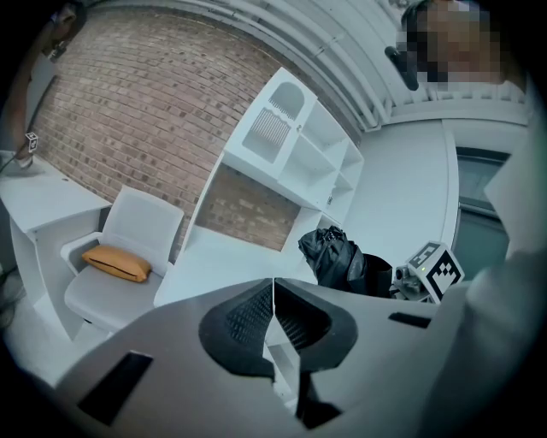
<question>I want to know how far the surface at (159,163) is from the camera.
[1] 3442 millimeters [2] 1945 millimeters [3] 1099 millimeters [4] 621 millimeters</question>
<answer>[4]</answer>
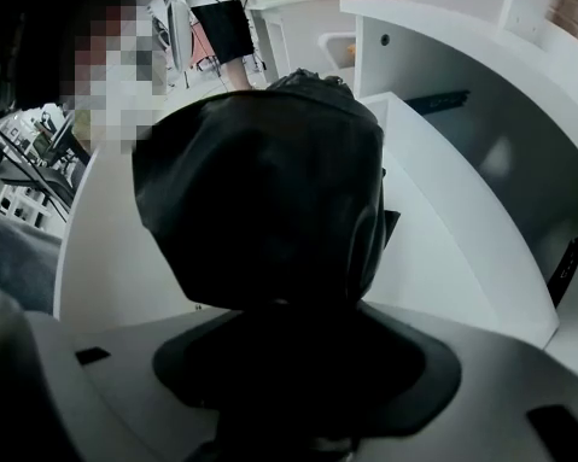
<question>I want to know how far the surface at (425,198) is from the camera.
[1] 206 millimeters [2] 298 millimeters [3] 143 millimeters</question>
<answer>[1]</answer>
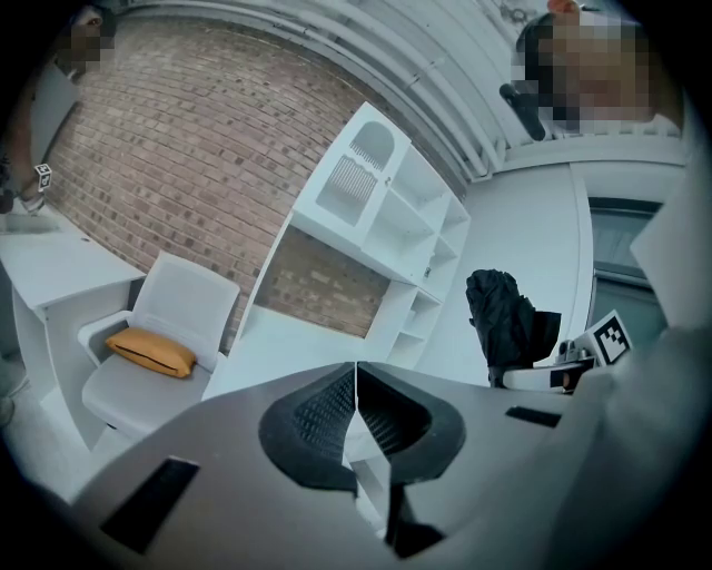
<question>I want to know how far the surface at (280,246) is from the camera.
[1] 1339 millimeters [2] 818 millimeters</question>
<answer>[2]</answer>
